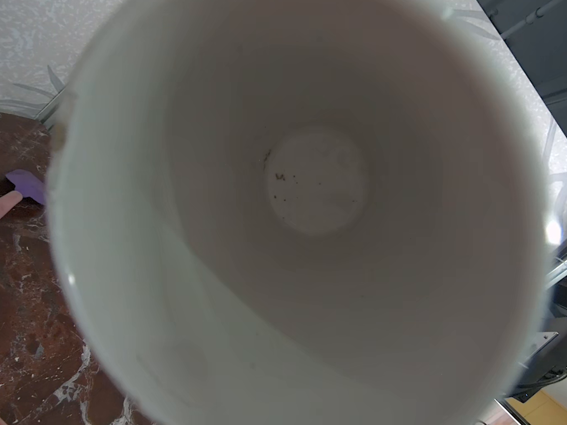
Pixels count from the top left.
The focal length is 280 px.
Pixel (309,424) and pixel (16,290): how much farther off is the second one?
28.4 cm

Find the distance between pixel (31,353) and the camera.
32.0 cm

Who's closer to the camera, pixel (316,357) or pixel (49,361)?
Pixel (316,357)

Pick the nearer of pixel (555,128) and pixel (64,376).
Pixel (64,376)

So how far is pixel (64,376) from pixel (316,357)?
41.3 cm

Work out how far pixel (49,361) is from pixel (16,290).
9.8 cm

